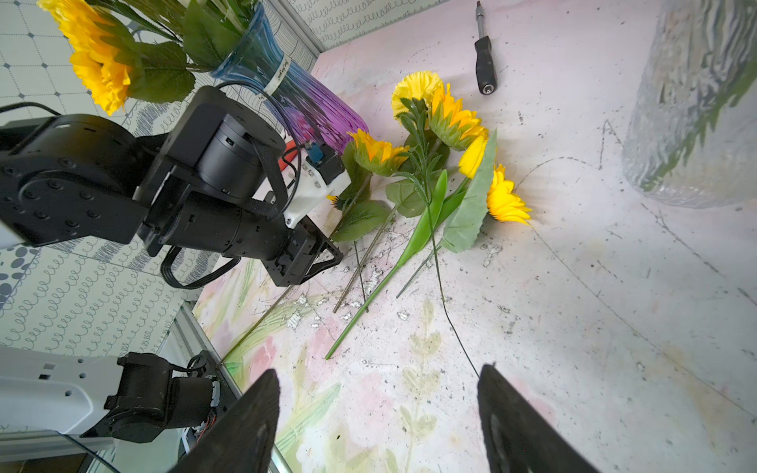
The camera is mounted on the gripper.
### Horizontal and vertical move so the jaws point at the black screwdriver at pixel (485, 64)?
13.7 cm to the right, then 11.4 cm up

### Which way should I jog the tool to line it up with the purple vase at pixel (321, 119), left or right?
left

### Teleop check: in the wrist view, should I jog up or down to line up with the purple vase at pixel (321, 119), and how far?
5.2 cm up

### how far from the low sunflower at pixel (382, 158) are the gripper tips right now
approx. 25.3 cm

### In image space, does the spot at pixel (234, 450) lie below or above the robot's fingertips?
below

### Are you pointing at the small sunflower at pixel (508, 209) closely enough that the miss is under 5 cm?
no

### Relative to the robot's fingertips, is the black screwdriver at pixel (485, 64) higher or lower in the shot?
higher

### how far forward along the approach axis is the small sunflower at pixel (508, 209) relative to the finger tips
approx. 15.8 cm

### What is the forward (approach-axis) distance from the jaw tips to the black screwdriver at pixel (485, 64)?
approx. 32.7 cm

